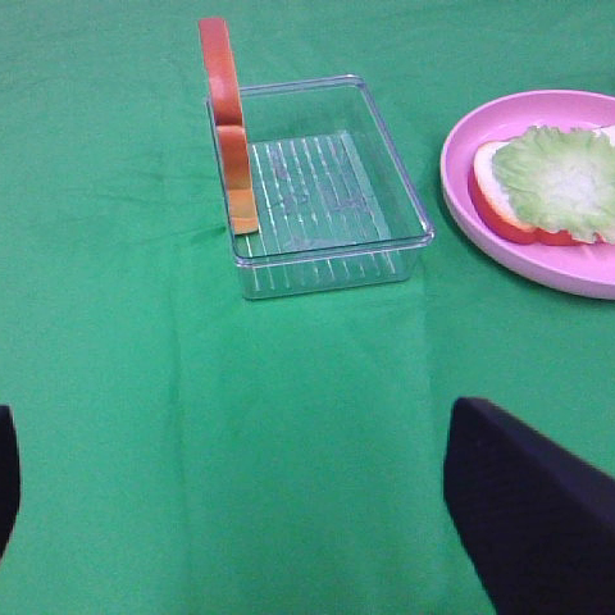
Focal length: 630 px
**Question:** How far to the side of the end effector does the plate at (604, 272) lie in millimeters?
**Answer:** About 262 millimetres right, I think.

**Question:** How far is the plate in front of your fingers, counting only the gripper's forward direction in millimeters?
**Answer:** 308 millimetres from the fingertips.

